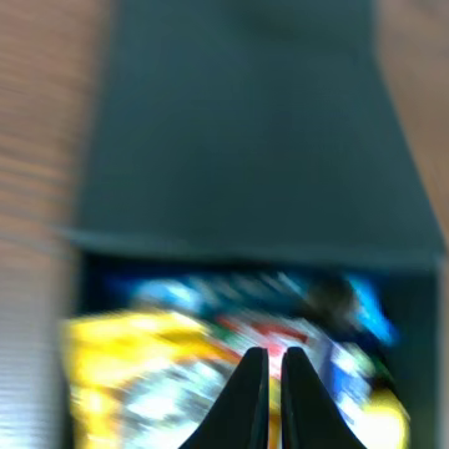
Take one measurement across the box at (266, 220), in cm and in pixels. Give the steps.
Physical size ≈ 19.0 cm
Edge pixels: (77, 215), (437, 226)
Apparent size = √((437 − 77)² + (226 − 215)²) = 360 px
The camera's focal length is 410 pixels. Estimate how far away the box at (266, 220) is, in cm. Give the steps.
Distance from the camera = focal length × physical size / apparent size = 410 × 19.0 / 360 = 21.6 cm
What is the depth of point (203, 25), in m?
0.271
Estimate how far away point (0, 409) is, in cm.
22.1
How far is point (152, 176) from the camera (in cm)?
19.3
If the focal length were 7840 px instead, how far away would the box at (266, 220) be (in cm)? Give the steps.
Distance from the camera = focal length × physical size / apparent size = 7840 × 19.0 / 360 = 413.8 cm
